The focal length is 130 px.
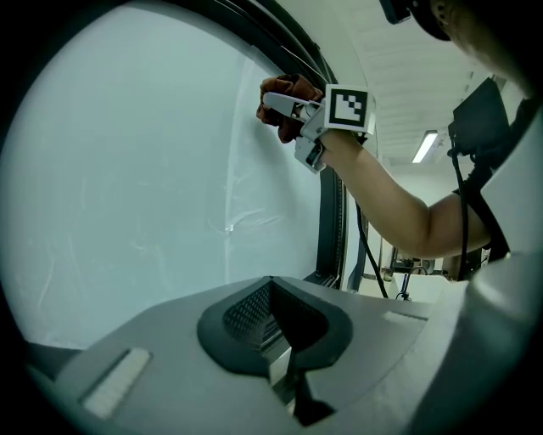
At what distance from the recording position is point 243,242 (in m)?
0.236

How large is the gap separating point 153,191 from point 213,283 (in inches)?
6.50

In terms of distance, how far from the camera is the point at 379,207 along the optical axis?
193mm

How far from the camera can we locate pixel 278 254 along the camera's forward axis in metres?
0.312

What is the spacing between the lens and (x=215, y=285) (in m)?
0.191

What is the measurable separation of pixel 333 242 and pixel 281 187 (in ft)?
1.008

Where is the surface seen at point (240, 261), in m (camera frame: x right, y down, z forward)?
(-0.059, 0.085, 0.230)

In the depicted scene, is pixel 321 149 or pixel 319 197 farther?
pixel 319 197

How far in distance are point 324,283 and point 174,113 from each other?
56.9 cm

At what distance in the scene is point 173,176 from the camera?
148 millimetres

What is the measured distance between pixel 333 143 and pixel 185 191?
0.798 ft

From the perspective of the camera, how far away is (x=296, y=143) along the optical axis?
225 millimetres

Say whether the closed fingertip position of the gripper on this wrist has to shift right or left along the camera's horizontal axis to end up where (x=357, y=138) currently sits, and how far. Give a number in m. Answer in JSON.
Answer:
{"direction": "right", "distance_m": 0.141}

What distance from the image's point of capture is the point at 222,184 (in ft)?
0.669

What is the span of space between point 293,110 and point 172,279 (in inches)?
12.62

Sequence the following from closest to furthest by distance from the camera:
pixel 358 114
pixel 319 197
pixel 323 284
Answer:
pixel 358 114, pixel 323 284, pixel 319 197

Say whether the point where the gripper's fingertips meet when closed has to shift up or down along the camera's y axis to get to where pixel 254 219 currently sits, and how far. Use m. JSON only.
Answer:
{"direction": "up", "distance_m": 0.046}

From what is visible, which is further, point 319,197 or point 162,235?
point 319,197

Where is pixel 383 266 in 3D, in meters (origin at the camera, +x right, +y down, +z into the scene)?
(2.418, 1.087, 2.147)

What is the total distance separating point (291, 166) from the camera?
35.0 centimetres

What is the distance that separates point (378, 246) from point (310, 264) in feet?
9.156

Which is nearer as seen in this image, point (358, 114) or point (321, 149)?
point (358, 114)

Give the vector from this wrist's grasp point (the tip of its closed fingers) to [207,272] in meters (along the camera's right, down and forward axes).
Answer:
(-0.111, 0.036, 0.073)

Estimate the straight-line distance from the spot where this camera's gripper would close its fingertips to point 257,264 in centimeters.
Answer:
16.3

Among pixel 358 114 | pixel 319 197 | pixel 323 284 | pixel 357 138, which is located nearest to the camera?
pixel 358 114

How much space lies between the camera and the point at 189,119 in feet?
0.504

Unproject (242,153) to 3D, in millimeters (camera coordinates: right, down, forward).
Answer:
(-58, -122, 230)
